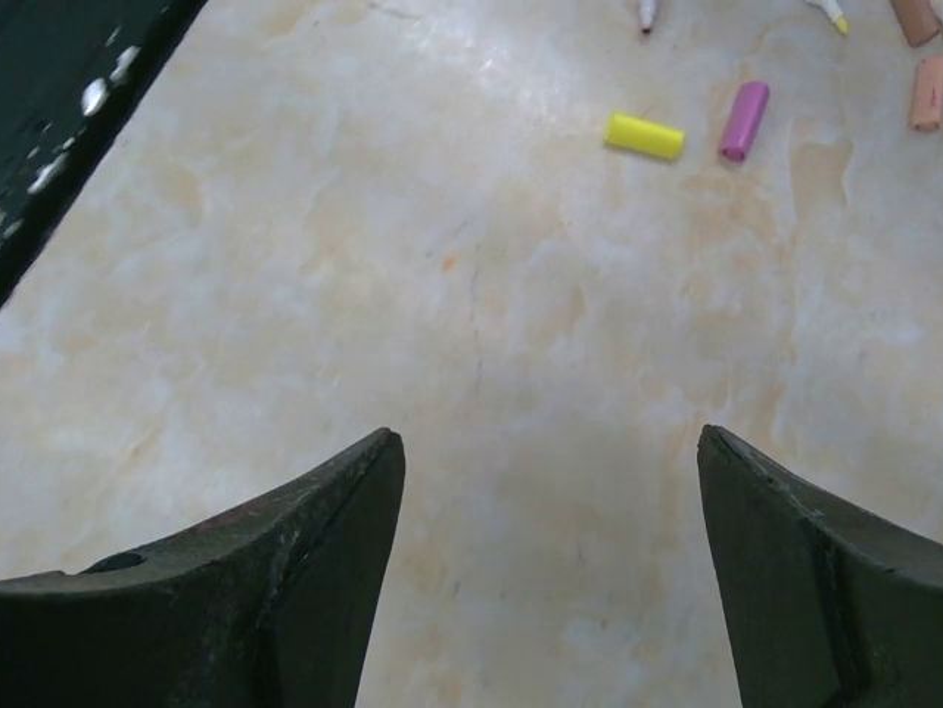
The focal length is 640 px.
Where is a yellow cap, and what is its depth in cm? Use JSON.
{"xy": [634, 133], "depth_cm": 25.3}
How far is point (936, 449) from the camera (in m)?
0.278
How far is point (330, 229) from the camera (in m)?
0.242
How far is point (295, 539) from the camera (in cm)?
8.8
